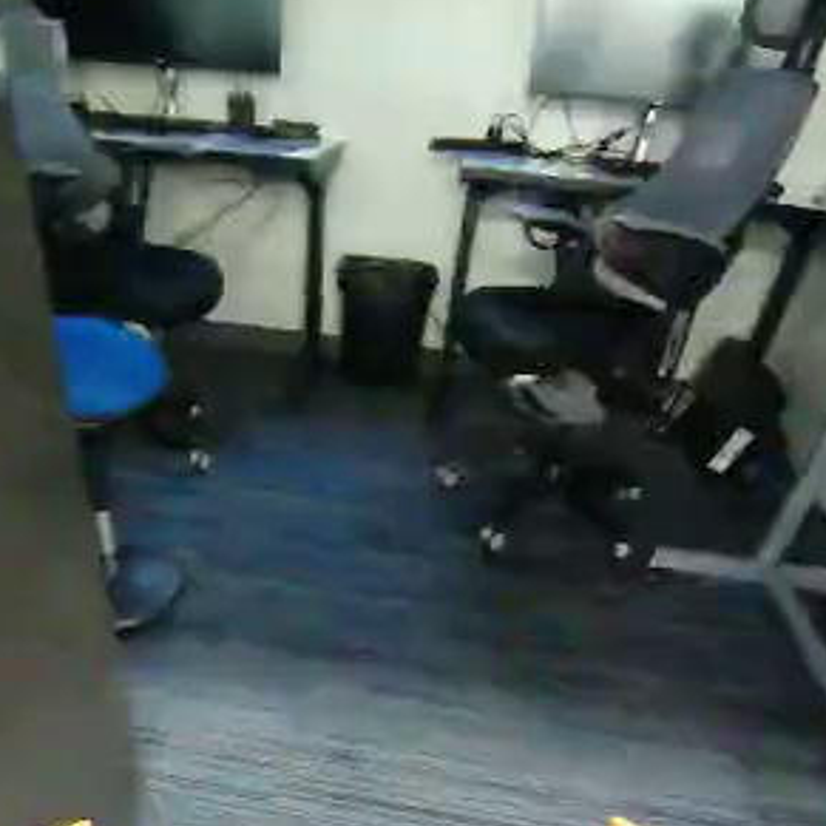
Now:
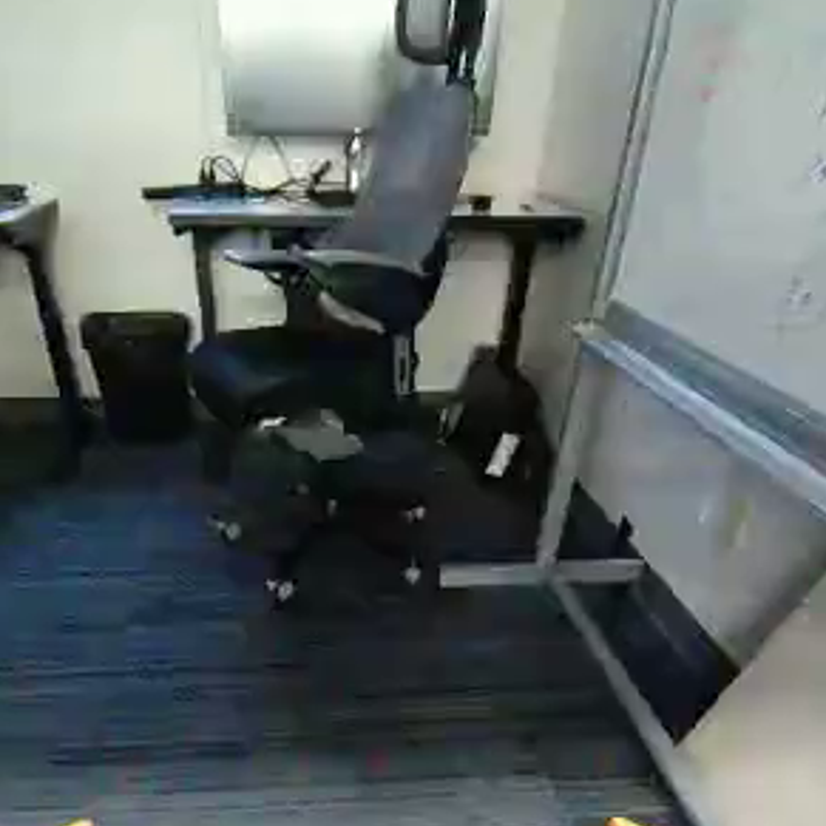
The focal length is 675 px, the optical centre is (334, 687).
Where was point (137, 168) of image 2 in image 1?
[430, 119]
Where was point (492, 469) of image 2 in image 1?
[715, 464]
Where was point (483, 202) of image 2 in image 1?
[777, 190]
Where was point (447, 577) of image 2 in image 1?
[659, 558]
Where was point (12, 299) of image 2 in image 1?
[283, 233]
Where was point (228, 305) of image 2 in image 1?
[485, 263]
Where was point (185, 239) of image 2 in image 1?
[460, 193]
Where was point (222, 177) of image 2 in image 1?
[510, 135]
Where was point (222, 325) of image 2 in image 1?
[476, 281]
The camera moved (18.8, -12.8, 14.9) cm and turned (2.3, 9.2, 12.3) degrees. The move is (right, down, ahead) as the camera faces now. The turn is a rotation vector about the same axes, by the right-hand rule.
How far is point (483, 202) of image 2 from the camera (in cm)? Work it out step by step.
Same point in image 1: (777, 190)
Lens distortion: too large to triangulate
Estimated depth ≈ 221.6 cm
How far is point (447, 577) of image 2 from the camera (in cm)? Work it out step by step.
Same point in image 1: (659, 558)
Lens distortion: small
Without the rotation = (659, 558) rotated by (-2.3, -9.2, -12.3) degrees = (504, 542)
Shift in x = 504 − 447 = 57 px
Pixels from centre = 504 − 334 = 170 px
Depth = (focal length × move right − pixels from centre × move ahead) ÷ shift = (675 × 18.8 − 170 × 14.9) ÷ 57 = (12690 − 2533) ÷ 57 = 10157 ÷ 57 = 178.2 cm
